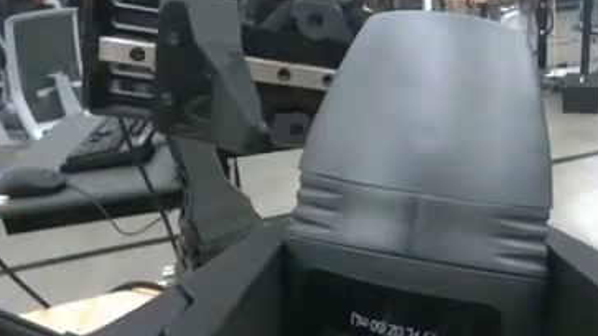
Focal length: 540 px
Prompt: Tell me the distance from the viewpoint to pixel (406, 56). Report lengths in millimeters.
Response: 86mm, roughly.

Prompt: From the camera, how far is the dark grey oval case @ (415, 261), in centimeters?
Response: Looks like 7.9cm.

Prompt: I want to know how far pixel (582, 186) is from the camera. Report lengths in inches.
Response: About 111.1in.

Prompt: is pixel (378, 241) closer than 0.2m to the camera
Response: yes

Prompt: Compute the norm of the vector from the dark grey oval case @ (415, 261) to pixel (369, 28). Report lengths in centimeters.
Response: Roughly 4.2cm in a straight line.

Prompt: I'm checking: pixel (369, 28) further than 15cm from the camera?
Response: no

